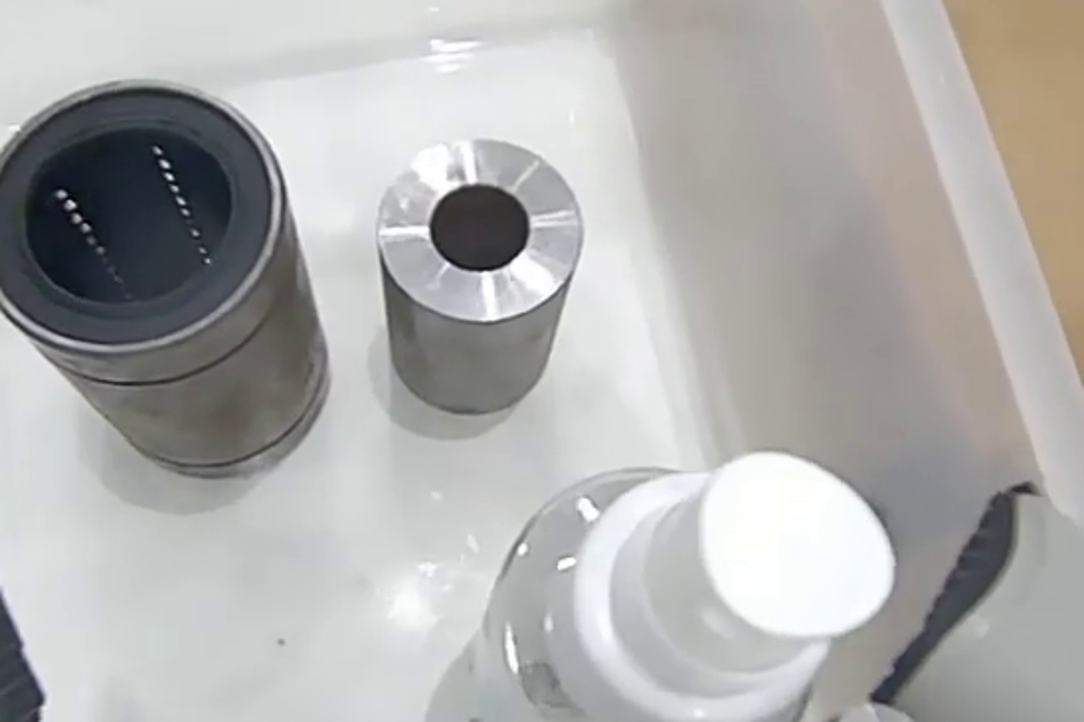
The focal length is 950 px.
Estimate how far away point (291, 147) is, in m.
0.237
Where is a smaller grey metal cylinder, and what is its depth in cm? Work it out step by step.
Pixel: (483, 301)
Edges: (378, 247), (564, 303)
Apparent size = √((564 - 378)² + (303 - 247)²) = 194 px
Real size ≈ 3.5 cm
Depth = focal length × real size / apparent size = 950 × 3.5 / 194 = 17.1 cm
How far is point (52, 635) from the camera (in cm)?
20.6
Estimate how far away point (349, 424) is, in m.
0.219
